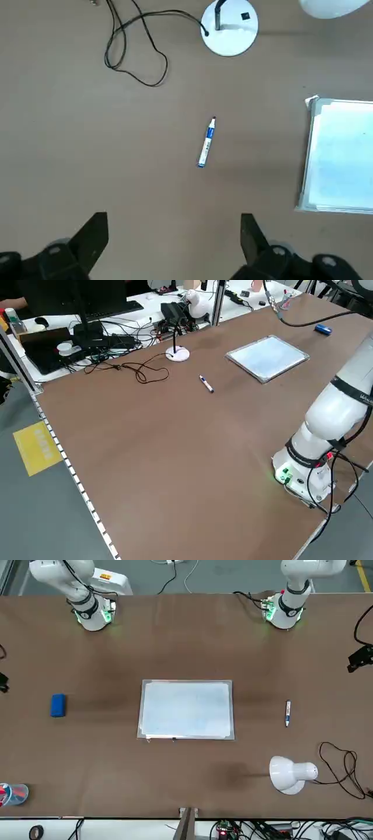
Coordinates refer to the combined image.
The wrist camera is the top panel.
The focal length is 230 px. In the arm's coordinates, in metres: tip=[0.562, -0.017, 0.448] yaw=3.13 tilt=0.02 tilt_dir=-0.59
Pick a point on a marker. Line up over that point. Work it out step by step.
Marker: at (207, 144)
Going straight down, the gripper lands at: (190, 143)
Gap right in the picture ≈ 0.042 m
Gap up in the picture ≈ -0.002 m
Picture right, in the arm's axes = (cos(yaw), sin(yaw)) = (cos(3.13), sin(3.13)) = (-1.000, 0.012)
Picture up, in the arm's axes = (-sin(yaw), cos(yaw)) = (-0.012, -1.000)
Move = gap right × picture right + gap up × picture up = 0.042 × (-1.000, 0.012) + (-0.002) × (-0.012, -1.000) = (-0.042, 0.003) m
New position = tip + move = (0.562, -0.017) + (-0.042, 0.003) = (0.520, -0.014) m
Length of the move = √((-0.042)² + 0.003²) = 0.042 m
Lined up before moving (within 0.02 m)? 0.042 ≥ 0.02, so no
